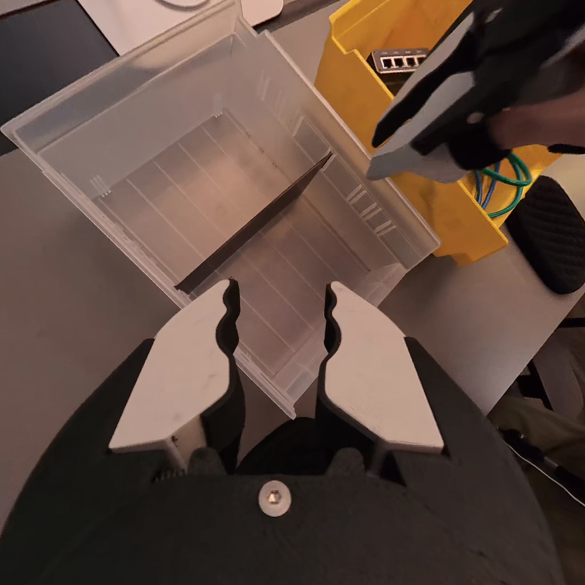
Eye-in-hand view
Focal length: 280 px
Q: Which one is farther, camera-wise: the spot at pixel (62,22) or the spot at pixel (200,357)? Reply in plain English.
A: I think the spot at pixel (62,22).
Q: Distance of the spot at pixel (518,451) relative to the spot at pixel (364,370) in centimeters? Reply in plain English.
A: About 44.2 cm.
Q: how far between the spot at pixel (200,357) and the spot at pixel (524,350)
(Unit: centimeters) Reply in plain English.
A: My estimate is 51.1 cm.
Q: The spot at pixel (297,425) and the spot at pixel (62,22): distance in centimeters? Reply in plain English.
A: approx 48.9 cm
